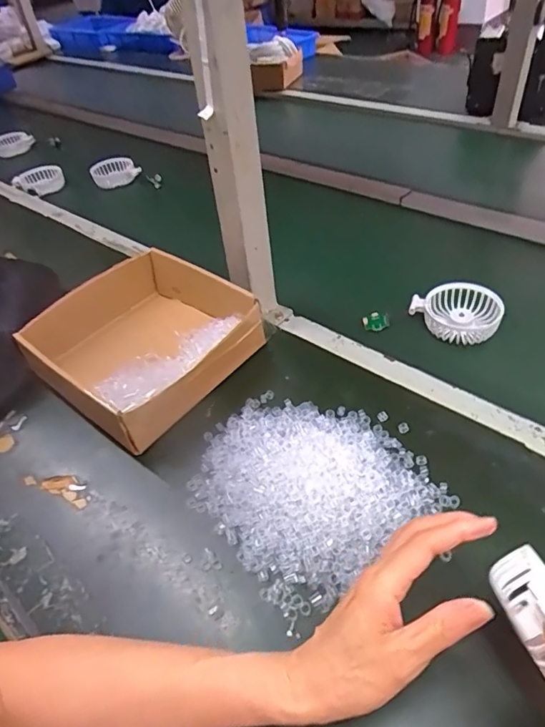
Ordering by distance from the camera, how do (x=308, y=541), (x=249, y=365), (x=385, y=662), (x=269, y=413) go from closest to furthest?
1. (x=385, y=662)
2. (x=308, y=541)
3. (x=269, y=413)
4. (x=249, y=365)

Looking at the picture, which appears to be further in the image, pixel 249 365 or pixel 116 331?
pixel 116 331

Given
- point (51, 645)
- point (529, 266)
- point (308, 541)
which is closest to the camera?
point (51, 645)

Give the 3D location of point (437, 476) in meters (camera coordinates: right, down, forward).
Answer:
(0.146, 0.101, 0.442)

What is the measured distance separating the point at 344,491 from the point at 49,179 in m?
0.947

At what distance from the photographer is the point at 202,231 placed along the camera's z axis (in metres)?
1.514

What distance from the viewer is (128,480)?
19.23 inches

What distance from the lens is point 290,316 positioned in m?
0.636

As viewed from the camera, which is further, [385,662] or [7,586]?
[7,586]

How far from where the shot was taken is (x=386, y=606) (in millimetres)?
293

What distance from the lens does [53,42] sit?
2.052 m

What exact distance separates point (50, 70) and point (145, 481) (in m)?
1.836

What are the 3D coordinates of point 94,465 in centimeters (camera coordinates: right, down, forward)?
(-18.0, 10.3, 50.4)

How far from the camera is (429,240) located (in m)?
0.765

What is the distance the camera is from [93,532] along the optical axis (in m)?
0.448

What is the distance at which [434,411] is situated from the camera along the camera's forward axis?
19.60 inches

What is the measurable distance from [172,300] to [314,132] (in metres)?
0.886

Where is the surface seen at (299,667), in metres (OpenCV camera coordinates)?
(0.016, 0.183, 0.300)

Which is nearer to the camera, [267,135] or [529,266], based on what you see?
[529,266]

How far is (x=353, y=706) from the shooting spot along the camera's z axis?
28.4cm

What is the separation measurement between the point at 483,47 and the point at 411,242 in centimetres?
58.4

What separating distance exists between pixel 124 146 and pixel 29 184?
0.271 metres

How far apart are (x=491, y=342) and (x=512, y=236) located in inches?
9.79
